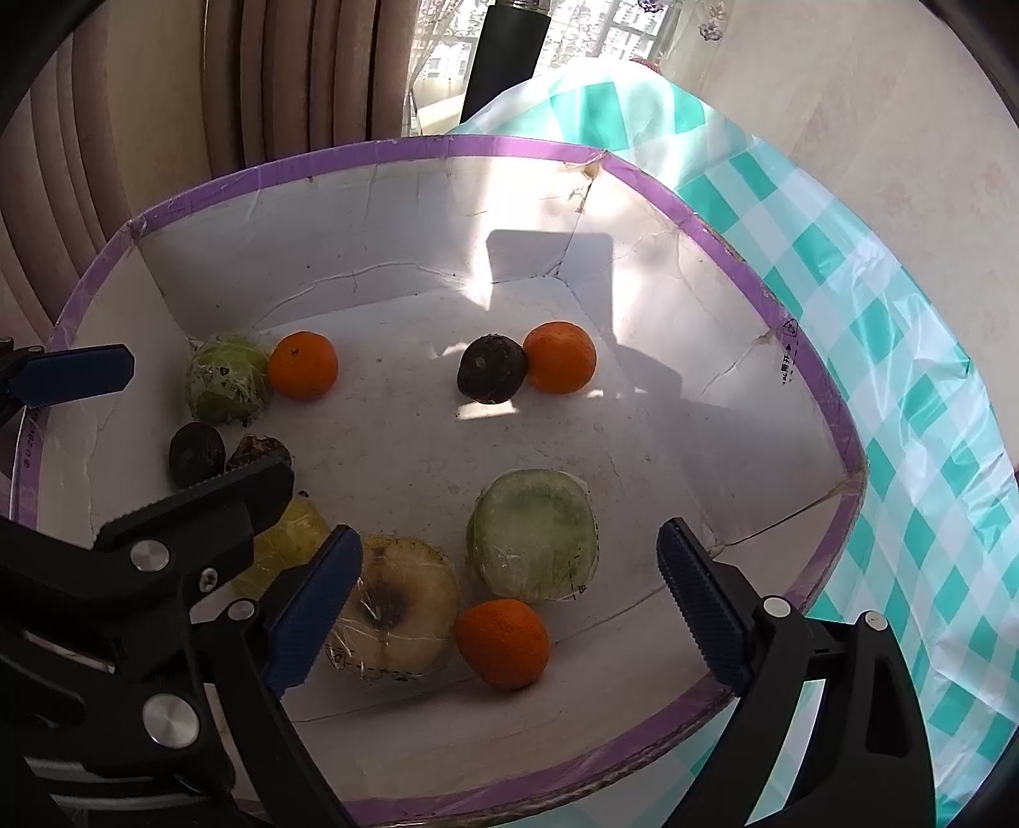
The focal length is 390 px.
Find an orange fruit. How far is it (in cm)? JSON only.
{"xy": [560, 351], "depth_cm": 21.6}
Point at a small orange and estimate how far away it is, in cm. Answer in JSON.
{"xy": [302, 364], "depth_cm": 18.8}
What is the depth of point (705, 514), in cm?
21.7
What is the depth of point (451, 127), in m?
0.436
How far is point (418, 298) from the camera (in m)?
0.264
